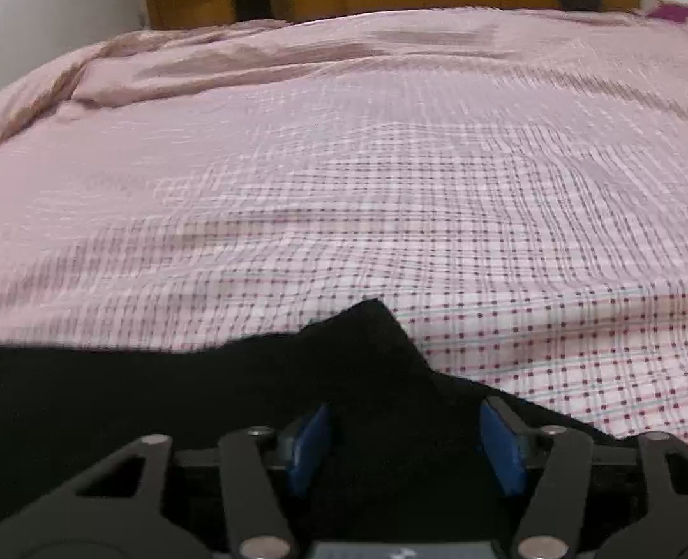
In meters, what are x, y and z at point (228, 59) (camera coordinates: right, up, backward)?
(-0.205, 0.373, -0.731)

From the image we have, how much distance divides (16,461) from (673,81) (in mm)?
694

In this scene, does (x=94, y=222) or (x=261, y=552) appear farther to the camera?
(x=94, y=222)

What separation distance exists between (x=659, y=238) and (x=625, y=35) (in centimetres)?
80.7

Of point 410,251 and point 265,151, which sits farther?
point 265,151

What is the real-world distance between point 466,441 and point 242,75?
2.360 feet

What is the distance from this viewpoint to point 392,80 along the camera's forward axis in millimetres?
536

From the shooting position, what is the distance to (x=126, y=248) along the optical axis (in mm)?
271

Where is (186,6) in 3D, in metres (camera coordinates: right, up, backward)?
(-1.107, 1.817, -2.676)

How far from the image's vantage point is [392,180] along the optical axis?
0.933ft

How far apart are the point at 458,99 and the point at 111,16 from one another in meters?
3.137

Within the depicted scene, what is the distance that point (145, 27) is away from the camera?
3.003 metres

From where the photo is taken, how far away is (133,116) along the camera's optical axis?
0.638 m

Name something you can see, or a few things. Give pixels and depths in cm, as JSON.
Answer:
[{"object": "bedspread", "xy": [461, 192], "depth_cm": 25.9}]

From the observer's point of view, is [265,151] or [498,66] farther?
[498,66]

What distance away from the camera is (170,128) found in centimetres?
51.9

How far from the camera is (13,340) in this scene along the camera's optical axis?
0.728ft

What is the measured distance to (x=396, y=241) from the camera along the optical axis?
22.5 centimetres
